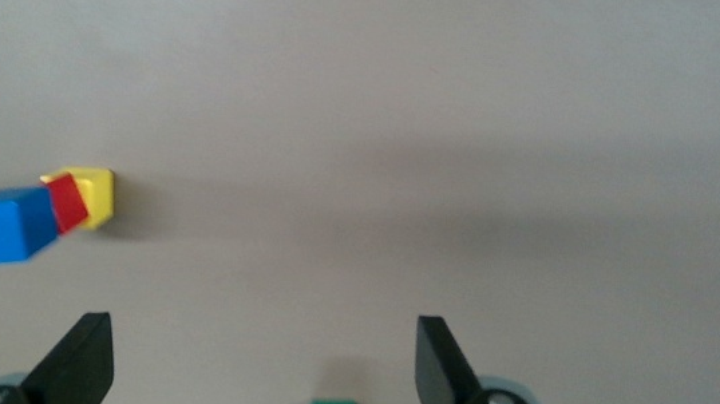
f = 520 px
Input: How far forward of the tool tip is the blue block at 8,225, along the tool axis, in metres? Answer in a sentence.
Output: Counting only the direction the gripper points, the blue block at 8,225 is ahead of the jaw tips by 0.234 m.
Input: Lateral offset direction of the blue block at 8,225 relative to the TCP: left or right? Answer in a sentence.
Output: For alignment with the blue block at 8,225, the direction of travel is left.
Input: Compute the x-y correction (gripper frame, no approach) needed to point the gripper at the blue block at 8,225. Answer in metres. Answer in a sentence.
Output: To line the gripper up with the blue block at 8,225 in its own frame, it should move 0.216 m left and 0.032 m down.
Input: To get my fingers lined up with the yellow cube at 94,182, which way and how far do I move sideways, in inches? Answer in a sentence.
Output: The sideways correction needed to align the end effector with the yellow cube at 94,182 is 7.5 in left.
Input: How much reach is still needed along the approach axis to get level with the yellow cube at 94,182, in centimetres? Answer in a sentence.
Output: In the pointing direction, the distance still to close between the jaws and the yellow cube at 94,182 is 34.3 cm.
